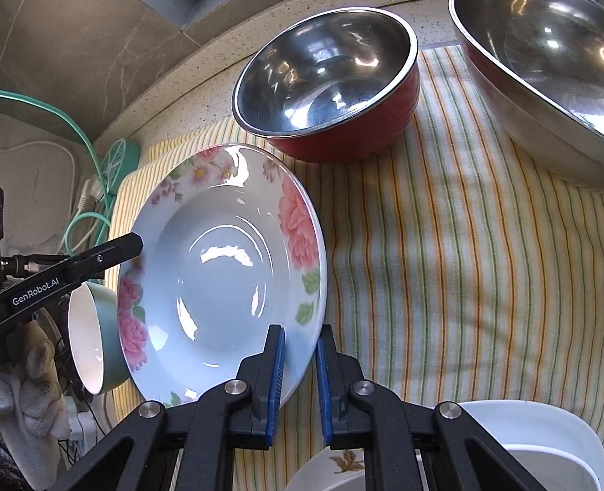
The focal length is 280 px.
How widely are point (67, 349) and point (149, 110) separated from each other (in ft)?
1.580

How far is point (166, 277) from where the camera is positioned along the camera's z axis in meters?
0.195

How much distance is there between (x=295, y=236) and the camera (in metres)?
0.135

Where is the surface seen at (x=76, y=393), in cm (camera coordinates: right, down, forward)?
(-43.9, 28.0, 35.8)

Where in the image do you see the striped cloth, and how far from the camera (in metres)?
(442, 262), 0.126 metres

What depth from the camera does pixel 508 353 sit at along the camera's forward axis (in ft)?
0.341

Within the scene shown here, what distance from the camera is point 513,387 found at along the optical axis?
9.9 cm

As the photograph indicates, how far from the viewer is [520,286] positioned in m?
0.105

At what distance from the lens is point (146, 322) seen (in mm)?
186

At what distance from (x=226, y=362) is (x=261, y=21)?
1.137 feet

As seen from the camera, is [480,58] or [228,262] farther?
[228,262]

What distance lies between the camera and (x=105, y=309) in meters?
0.189

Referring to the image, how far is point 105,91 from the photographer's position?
0.318 metres

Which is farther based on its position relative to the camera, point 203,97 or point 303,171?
point 203,97

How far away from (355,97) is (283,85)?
4.8 cm

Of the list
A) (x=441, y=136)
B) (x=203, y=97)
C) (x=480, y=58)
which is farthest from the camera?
(x=203, y=97)

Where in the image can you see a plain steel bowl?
(570, 62)

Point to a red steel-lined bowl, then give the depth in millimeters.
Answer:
(334,79), 165 millimeters

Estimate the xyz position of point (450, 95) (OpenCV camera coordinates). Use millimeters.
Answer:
(95, -97, 145)

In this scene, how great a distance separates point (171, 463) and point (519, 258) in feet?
0.531

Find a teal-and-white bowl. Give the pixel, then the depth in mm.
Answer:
(92,339), 224 mm
